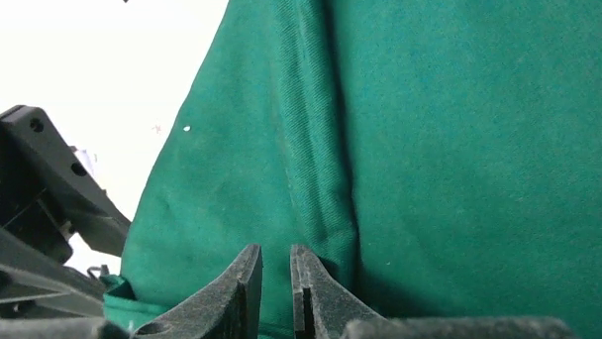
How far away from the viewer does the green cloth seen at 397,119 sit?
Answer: 113 mm
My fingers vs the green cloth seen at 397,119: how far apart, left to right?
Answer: Right: 37 mm
